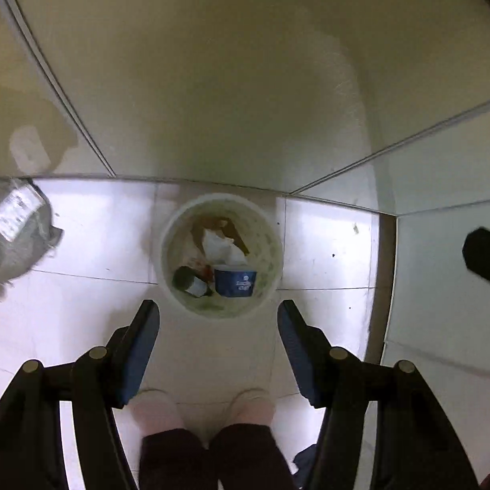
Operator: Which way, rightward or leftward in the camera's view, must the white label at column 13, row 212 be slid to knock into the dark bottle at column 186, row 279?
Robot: rightward
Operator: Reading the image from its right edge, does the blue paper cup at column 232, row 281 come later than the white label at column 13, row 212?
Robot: no
